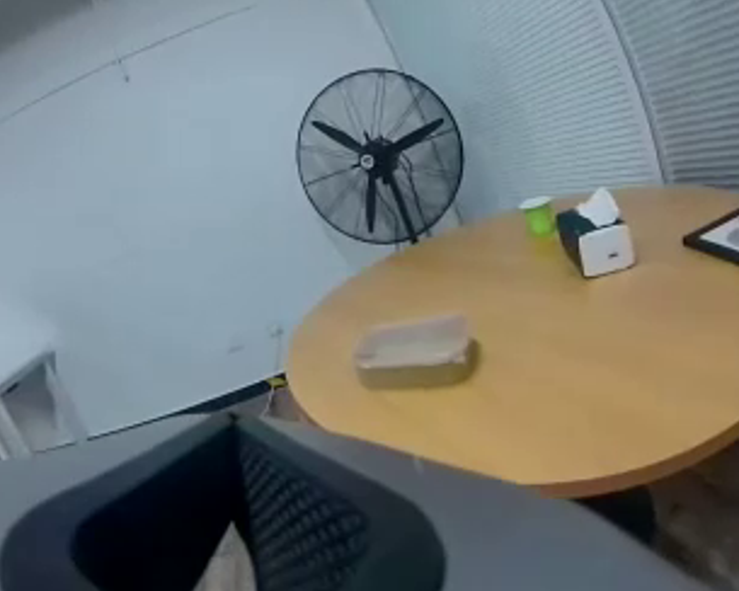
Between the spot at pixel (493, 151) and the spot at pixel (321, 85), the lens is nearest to the spot at pixel (493, 151).
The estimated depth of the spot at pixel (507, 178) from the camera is 151 centimetres.
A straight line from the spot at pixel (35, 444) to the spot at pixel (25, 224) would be 141 centimetres long.
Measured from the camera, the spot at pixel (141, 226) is 167 centimetres away.
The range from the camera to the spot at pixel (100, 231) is 159 centimetres.
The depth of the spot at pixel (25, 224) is 141 centimetres.
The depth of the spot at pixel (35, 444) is 159 centimetres.
